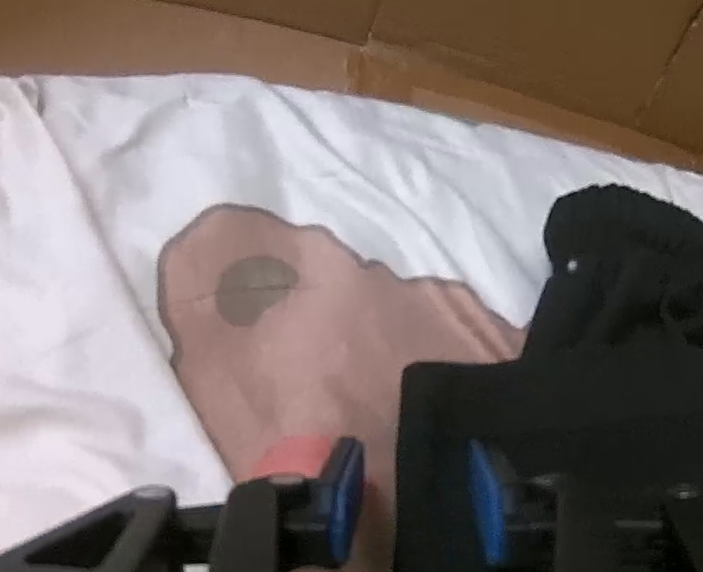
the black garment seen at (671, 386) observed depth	19.2 centimeters
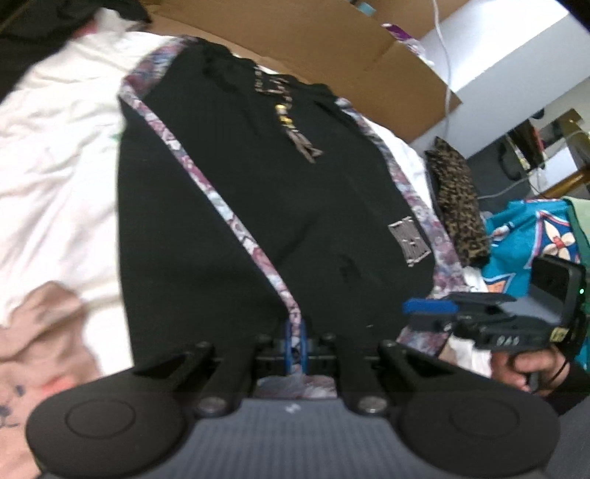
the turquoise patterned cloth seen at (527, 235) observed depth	53.4 centimeters
